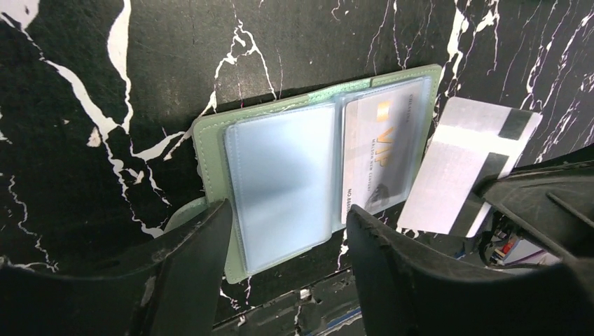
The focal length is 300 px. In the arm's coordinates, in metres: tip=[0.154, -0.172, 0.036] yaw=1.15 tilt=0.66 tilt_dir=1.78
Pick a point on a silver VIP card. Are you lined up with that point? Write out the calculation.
Silver VIP card: pixel (382, 115)
Going straight down, the gripper lands at: (273, 194)
Gap right in the picture ≈ 0.072 m
Gap up in the picture ≈ 0.031 m
Picture right, in the arm's axes = (cos(yaw), sin(yaw)) = (cos(1.15), sin(1.15)) = (0.408, 0.913)
Picture up, in the arm's axes = (-sin(yaw), cos(yaw)) = (-0.913, 0.408)
Move = gap right * picture right + gap up * picture up = 0.072 * (0.408, 0.913) + 0.031 * (-0.913, 0.408) = (0.001, 0.078) m
New position = tip + move = (0.154, -0.172) + (0.001, 0.078) = (0.155, -0.094) m
Distance to move = sqrt(0.001^2 + 0.078^2) = 0.078 m
Lined up (within 0.02 m)? 0.078 >= 0.02, so no
